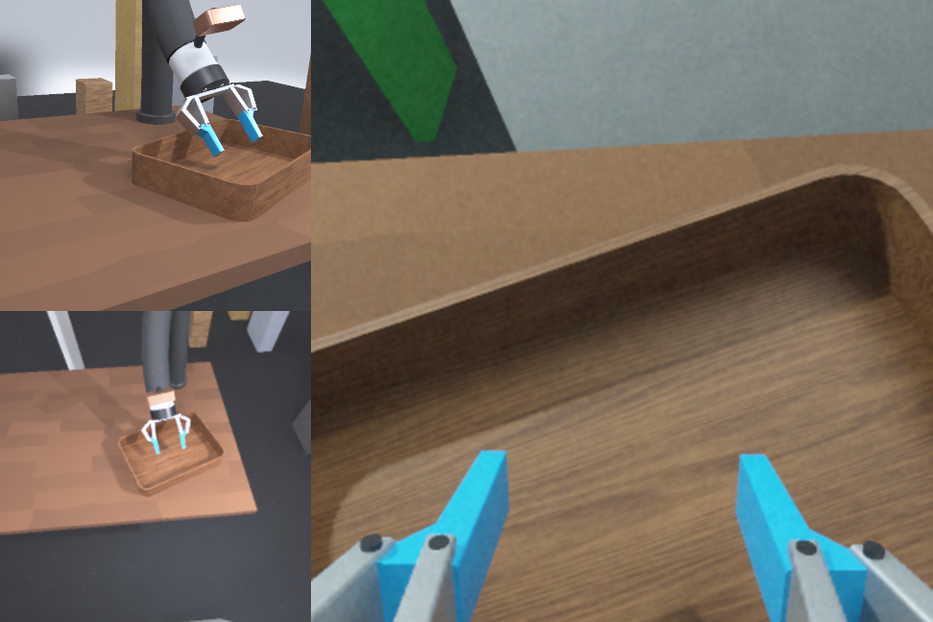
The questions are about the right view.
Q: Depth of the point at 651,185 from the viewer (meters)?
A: 0.285 meters
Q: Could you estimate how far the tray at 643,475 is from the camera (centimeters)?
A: 21.2 centimeters
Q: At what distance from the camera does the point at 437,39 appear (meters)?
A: 1.512 meters
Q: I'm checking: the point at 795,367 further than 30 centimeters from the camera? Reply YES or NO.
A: NO
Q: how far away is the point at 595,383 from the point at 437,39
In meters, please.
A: 1.585 meters
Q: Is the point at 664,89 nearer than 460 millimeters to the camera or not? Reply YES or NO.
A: NO
